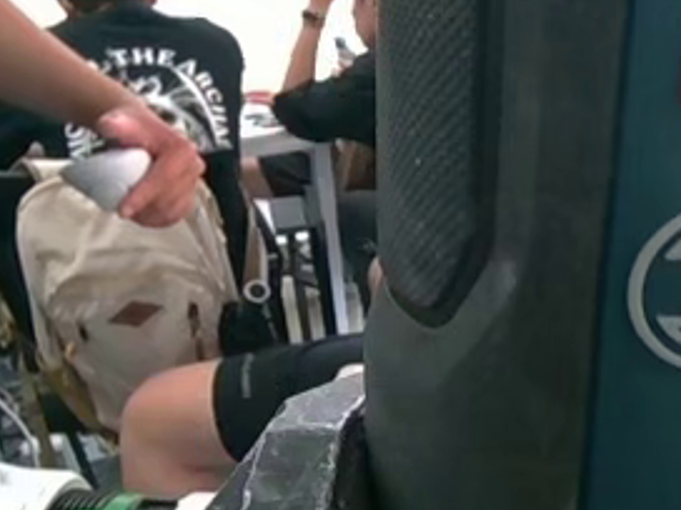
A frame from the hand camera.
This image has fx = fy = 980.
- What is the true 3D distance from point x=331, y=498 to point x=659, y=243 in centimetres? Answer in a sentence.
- The actual distance between point x=331, y=498 and point x=659, y=243 is close to 2.9 cm.
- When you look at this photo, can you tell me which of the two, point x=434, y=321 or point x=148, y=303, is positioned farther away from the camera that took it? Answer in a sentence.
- Of the pair point x=434, y=321 and point x=148, y=303, the one farther out is point x=148, y=303.
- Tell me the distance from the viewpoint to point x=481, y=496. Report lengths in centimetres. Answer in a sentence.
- Looking through the camera, point x=481, y=496 is about 6.6 cm away.
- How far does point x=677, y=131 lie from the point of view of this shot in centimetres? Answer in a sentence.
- The depth of point x=677, y=131 is 5.6 cm.
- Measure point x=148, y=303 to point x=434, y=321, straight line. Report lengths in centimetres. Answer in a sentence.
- The direct distance between point x=148, y=303 and point x=434, y=321 works out to 133.4 cm.
